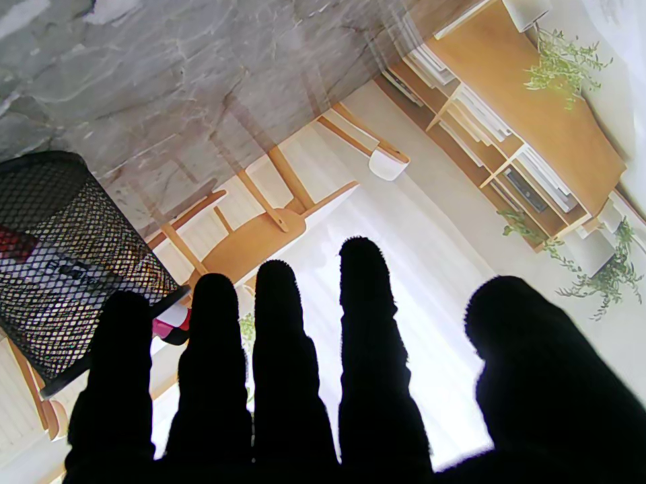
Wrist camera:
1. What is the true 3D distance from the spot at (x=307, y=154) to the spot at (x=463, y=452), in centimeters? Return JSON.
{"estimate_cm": 42.1}
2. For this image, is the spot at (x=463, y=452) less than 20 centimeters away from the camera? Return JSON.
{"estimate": false}
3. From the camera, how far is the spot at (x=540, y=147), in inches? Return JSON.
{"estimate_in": 21.9}
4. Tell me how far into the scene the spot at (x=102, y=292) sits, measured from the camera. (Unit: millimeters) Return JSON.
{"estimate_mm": 178}
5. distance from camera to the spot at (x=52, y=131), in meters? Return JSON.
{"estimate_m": 0.162}
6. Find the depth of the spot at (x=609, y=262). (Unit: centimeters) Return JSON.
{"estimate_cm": 53.2}
